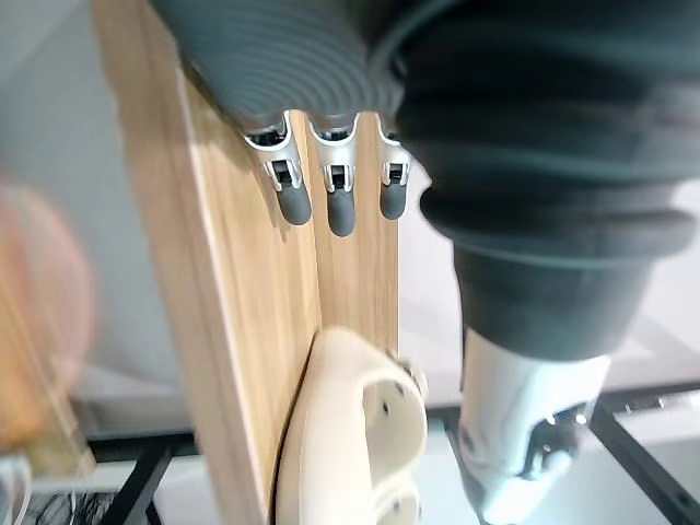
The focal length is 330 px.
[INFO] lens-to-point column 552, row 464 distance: 75 mm
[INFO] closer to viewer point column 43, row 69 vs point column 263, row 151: point column 263, row 151
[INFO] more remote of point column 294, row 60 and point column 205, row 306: point column 205, row 306
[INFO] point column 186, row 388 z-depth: 97 mm
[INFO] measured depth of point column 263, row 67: 63 mm
